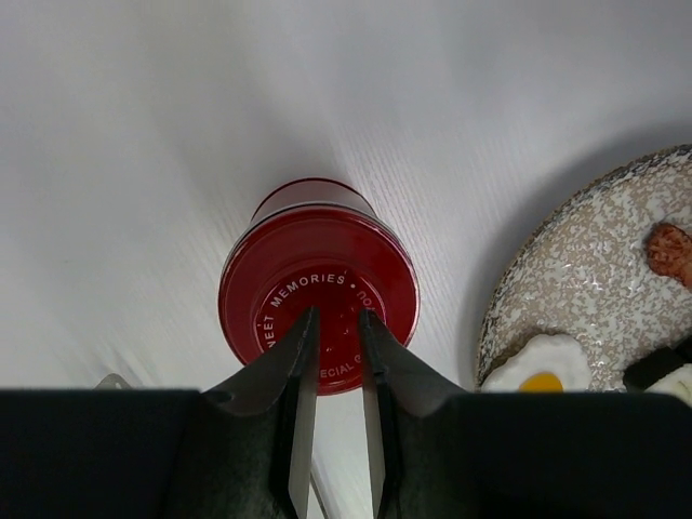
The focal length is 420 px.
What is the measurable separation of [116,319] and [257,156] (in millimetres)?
141

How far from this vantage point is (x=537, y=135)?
25.9 centimetres

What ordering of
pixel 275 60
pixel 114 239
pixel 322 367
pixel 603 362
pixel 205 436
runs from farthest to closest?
pixel 603 362, pixel 114 239, pixel 275 60, pixel 322 367, pixel 205 436

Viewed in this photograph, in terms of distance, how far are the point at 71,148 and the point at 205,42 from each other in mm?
97

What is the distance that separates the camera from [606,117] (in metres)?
0.259

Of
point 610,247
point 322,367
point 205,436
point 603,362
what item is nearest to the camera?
point 205,436

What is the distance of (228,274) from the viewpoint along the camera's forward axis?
0.163 m

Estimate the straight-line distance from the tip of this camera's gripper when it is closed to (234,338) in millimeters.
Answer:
49

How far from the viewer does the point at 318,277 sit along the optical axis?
15.5 centimetres

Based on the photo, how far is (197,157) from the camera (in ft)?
0.805

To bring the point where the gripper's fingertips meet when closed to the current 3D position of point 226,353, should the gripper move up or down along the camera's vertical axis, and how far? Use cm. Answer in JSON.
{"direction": "down", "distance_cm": 4.2}

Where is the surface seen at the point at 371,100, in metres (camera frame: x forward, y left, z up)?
(0.244, -0.014, 0.095)

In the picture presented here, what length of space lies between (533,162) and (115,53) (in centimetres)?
25.1

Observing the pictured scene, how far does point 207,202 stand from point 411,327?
0.493 feet

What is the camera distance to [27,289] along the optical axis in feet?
0.853

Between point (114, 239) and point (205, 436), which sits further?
point (114, 239)

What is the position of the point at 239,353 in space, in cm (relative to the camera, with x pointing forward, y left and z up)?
(16.9, 4.4, -3.6)

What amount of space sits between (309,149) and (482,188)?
111 millimetres

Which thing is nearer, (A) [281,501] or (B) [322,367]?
(A) [281,501]

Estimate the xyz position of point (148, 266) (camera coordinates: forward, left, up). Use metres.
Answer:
(0.263, 0.125, -0.002)

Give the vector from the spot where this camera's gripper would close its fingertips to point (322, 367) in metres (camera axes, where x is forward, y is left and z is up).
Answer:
(0.017, 0.008, -0.022)

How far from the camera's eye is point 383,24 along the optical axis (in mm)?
232

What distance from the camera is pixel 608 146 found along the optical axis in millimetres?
265

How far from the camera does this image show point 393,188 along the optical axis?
10.28 inches

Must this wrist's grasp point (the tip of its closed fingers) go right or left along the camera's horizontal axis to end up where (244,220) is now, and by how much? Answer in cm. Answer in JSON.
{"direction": "left", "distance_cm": 6.1}

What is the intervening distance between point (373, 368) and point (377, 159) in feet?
0.597

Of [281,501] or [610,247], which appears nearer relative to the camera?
[281,501]
